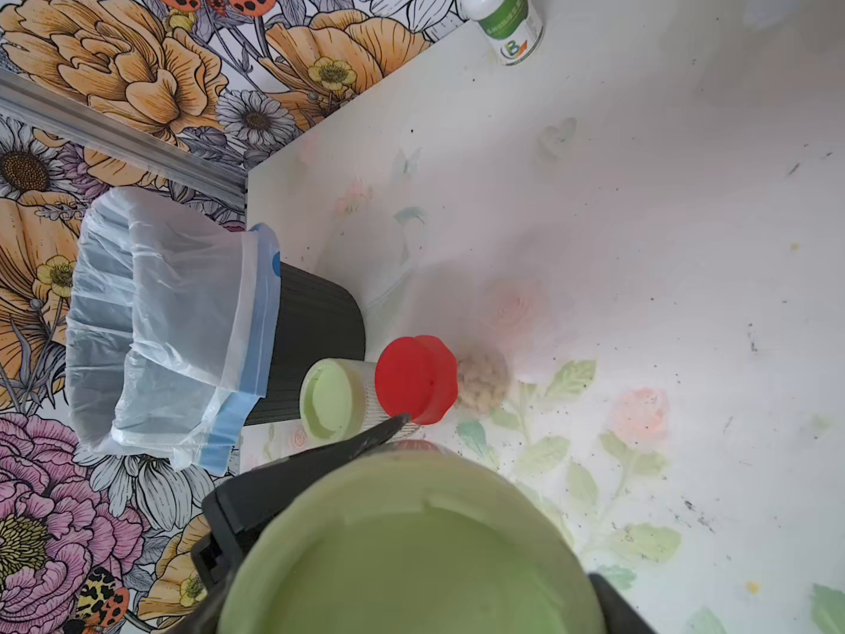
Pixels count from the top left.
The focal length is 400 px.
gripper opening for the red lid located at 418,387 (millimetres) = 70
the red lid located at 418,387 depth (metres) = 0.317
